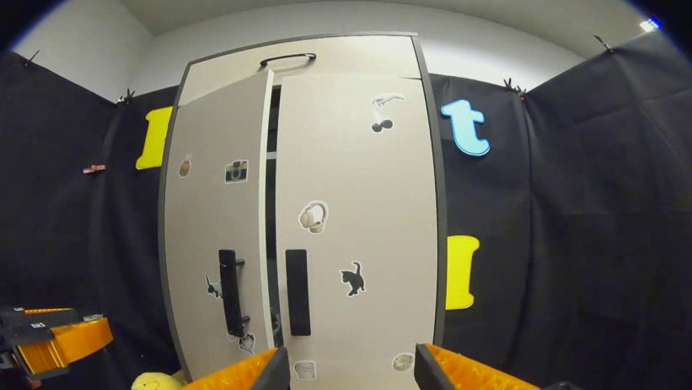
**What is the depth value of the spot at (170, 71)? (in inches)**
~43.9 inches

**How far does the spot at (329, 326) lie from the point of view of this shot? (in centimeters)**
~37.6 centimeters

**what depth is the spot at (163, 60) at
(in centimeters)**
~112.8 centimeters

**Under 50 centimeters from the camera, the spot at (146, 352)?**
no

